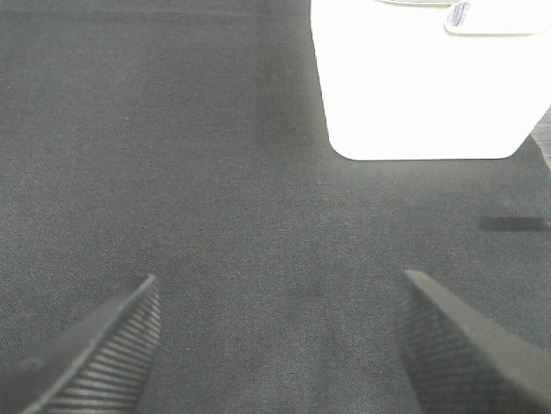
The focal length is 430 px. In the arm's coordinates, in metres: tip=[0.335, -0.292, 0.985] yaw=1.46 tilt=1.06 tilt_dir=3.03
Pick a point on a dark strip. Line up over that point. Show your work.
Dark strip: pixel (515, 224)
Spot straight below the gripper: below the image
Error right in the image: about 0.243 m
Error up in the image: about 0.192 m
Image right, in the arm's axes = (cos(yaw), sin(yaw)) = (cos(1.46), sin(1.46)) = (0.111, 0.994)
Image up, in the arm's axes = (-sin(yaw), cos(yaw)) = (-0.994, 0.111)
Move = error right * image right + error up * image up = 0.243 * (0.111, 0.994) + 0.192 * (-0.994, 0.111) = (-0.164, 0.263) m
Goal = tip + move = (0.335, -0.292) + (-0.164, 0.263) = (0.171, -0.029) m
Length of the move = sqrt((-0.164)^2 + 0.263^2) = 0.310 m
Lined up before moving (within 0.02 m)? 0.310 >= 0.02, so no
